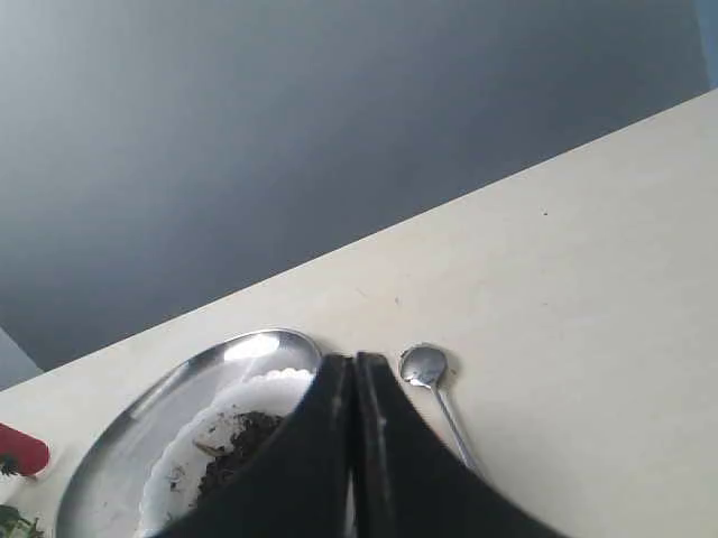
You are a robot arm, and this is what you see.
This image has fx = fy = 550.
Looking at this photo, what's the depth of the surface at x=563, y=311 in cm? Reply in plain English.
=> Roughly 42.8 centimetres from the viewpoint.
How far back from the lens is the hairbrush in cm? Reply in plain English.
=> I'd need a view that shows the hairbrush, and this one doesn't.
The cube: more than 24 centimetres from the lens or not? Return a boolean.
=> This image doesn't seem to have a cube in it.
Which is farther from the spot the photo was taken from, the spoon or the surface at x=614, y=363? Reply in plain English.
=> The spoon is the farther one.
